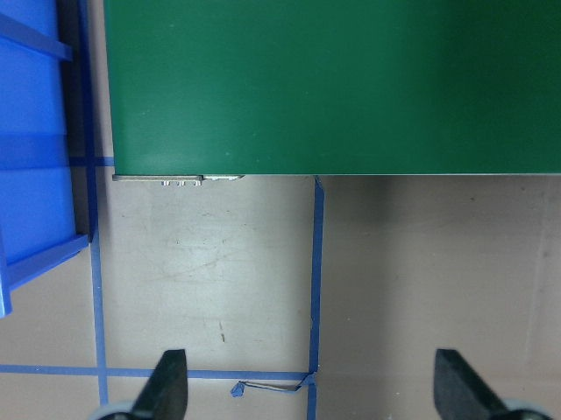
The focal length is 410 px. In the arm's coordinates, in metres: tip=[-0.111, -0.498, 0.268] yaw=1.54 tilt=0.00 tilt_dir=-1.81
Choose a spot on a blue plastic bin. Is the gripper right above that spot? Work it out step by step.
Blue plastic bin: at (39, 238)
Spot straight below the gripper: (297, 236)
Gap right in the image ≈ -0.233 m
Gap up in the image ≈ 0.015 m
Image right, in the arm's axes = (cos(yaw), sin(yaw)) = (cos(1.54), sin(1.54)) = (0.031, 1.000)
Image up, in the arm's axes = (-sin(yaw), cos(yaw)) = (-1.000, 0.031)
Move = gap right * image right + gap up * image up = -0.233 * (0.031, 1.000) + 0.015 * (-1.000, 0.031) = (-0.022, -0.233) m
New position = tip + move = (-0.111, -0.498) + (-0.022, -0.233) = (-0.133, -0.731) m
Length of the move = sqrt((-0.022)^2 + (-0.233)^2) = 0.234 m
Lined up (within 0.02 m)? 0.234 >= 0.02, so no
